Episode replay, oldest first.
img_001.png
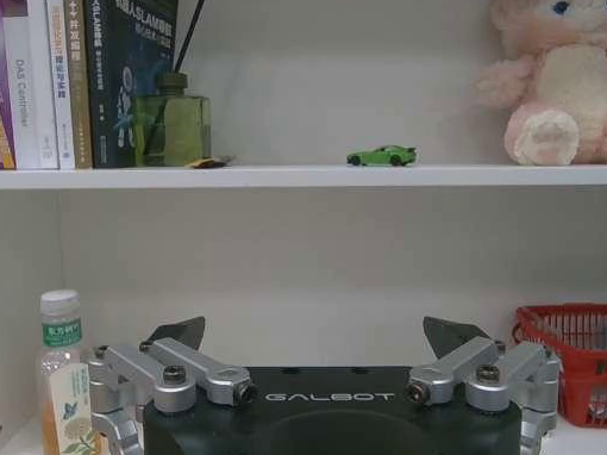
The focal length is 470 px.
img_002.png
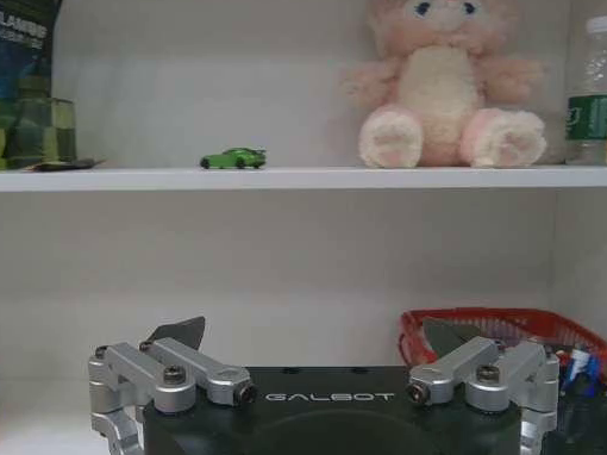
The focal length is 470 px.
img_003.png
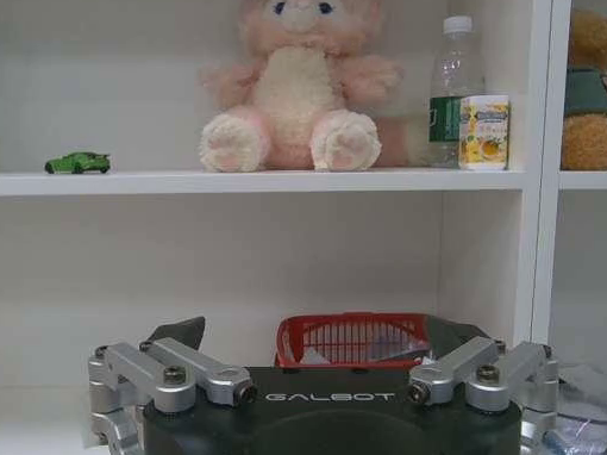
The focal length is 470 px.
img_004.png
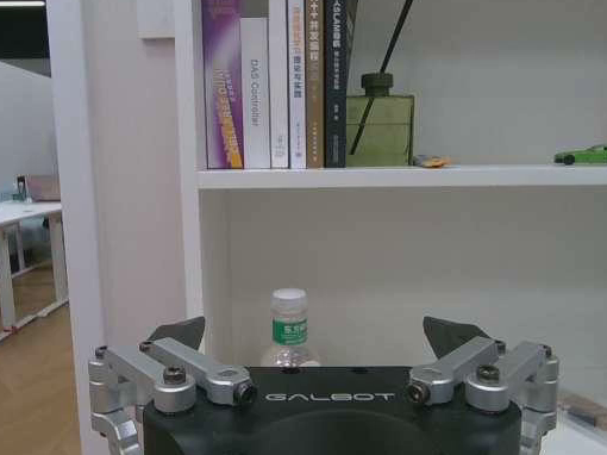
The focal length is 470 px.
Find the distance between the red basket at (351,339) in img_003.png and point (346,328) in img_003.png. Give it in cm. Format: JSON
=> {"value_cm": 1.8}
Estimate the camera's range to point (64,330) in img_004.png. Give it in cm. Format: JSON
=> {"value_cm": 290.7}
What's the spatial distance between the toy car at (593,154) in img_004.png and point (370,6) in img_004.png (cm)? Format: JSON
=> {"value_cm": 36.6}
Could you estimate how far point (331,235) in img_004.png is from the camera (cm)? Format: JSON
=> {"value_cm": 74.1}
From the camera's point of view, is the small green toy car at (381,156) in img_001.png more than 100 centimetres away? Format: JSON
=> {"value": false}
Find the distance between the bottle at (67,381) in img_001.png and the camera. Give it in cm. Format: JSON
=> {"value_cm": 51.9}
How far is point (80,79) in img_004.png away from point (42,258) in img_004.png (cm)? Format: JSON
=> {"value_cm": 460.1}
